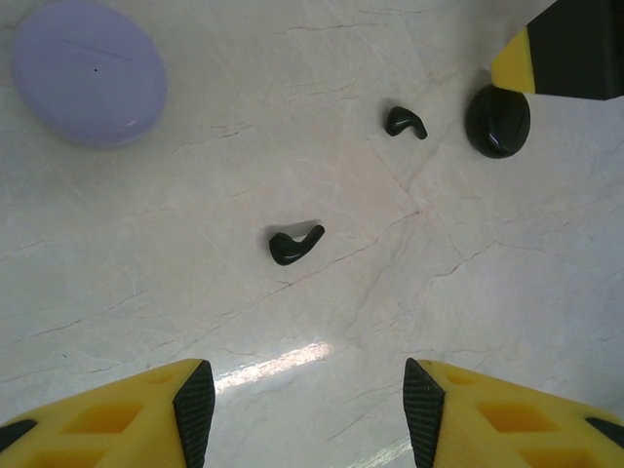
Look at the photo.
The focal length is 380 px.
what is distance of point x=269, y=28 to the camera
(in millimetres)
Answer: Depth: 182 mm.
What's the camera's distance to the closed lavender case at x=89, y=73? (in millimetres)
Answer: 131 mm.
Give me the depth of point x=274, y=204. (in millimetres)
Answer: I'd say 192 mm.
From the camera, how far is the black charging case at x=498, y=120? (in millimetres)
Answer: 242 mm.
What's the front-to-back distance from point x=20, y=276 to point x=604, y=48, relative to the camera? (in millimetres)
Answer: Point x=604, y=48 is 36 mm farther back.
Find the real distance, not the image one, between the black charging case at x=498, y=120 and the closed lavender case at x=89, y=73. (in millimetres)
Answer: I get 227 mm.
Depth estimate for point x=151, y=49, please. (in millimetres)
Answer: 143 mm, roughly.
